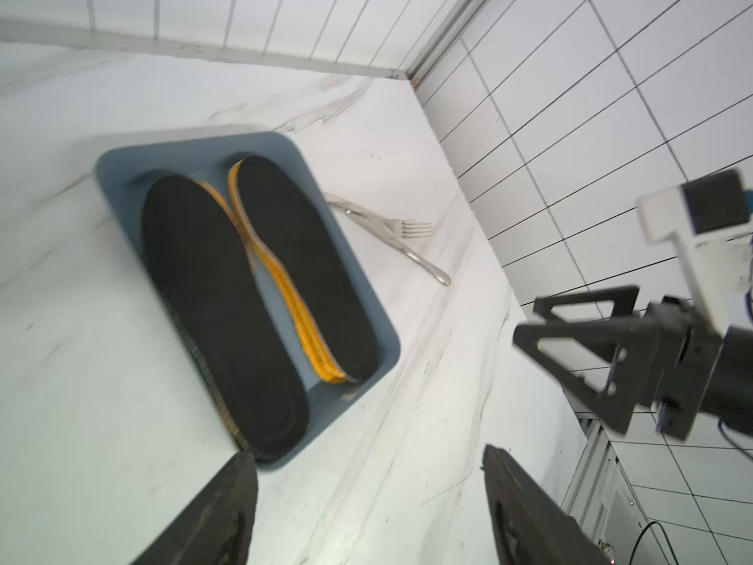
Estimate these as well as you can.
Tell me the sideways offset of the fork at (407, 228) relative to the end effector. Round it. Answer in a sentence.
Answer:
Lining my fingers up with the fork at (407, 228) takes a sideways move of 7 cm right.
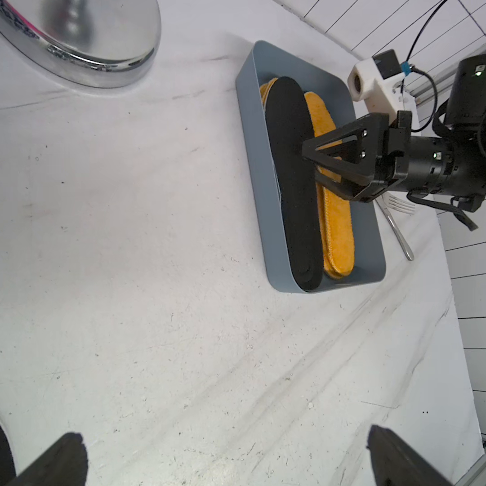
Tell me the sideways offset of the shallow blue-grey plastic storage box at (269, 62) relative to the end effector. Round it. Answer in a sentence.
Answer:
Lining my fingers up with the shallow blue-grey plastic storage box at (269, 62) takes a sideways move of 6 cm right.
